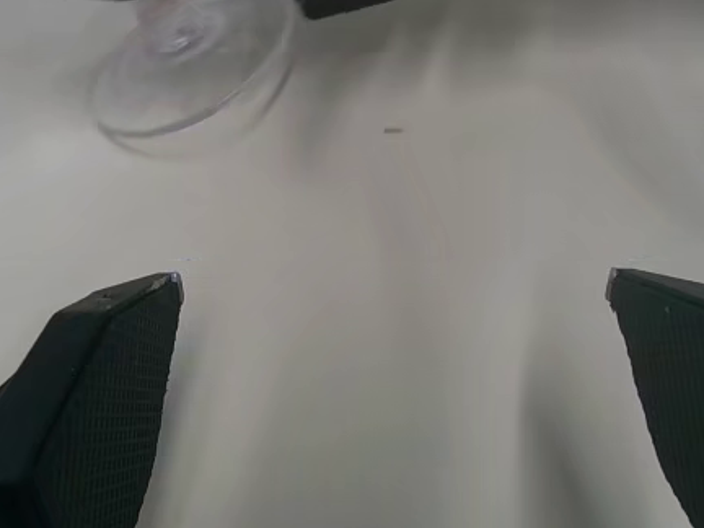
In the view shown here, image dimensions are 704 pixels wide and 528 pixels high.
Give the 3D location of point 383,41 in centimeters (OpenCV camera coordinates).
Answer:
(1.0, -7.3, 20.6)

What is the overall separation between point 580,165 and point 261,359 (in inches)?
3.86

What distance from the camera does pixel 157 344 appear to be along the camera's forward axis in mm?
92

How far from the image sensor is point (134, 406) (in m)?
0.08

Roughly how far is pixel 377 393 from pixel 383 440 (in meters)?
0.01

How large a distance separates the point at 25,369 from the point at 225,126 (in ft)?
0.43

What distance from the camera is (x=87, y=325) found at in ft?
0.24

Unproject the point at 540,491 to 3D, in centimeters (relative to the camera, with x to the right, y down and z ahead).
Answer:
(3.5, 4.3, 12.1)

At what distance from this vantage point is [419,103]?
0.19 m

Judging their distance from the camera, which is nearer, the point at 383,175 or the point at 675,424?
the point at 675,424

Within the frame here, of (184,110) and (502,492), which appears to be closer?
(502,492)

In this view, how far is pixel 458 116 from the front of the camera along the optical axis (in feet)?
0.61

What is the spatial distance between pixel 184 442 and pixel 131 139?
0.323ft

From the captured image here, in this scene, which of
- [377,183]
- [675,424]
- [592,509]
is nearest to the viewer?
[675,424]

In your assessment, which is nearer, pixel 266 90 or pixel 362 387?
pixel 362 387

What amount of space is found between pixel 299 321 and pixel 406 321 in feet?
0.08

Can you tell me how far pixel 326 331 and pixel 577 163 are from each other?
0.271 ft

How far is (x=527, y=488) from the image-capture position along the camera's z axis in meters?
0.12

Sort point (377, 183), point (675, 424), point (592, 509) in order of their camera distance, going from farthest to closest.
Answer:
point (377, 183) > point (592, 509) > point (675, 424)

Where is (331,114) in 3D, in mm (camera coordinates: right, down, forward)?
(-6, -44, 188)

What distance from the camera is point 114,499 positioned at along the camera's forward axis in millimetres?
74

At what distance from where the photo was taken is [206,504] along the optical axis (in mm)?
121

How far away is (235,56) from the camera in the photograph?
0.21 metres
